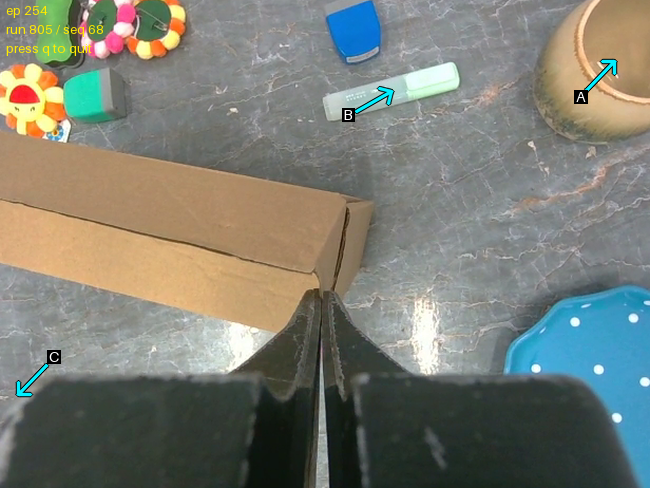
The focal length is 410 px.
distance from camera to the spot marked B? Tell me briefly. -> Somewhere near 352mm.
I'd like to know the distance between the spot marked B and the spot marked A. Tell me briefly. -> roughly 177mm
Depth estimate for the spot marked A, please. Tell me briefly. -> Depth: 324mm.
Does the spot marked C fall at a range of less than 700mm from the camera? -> yes
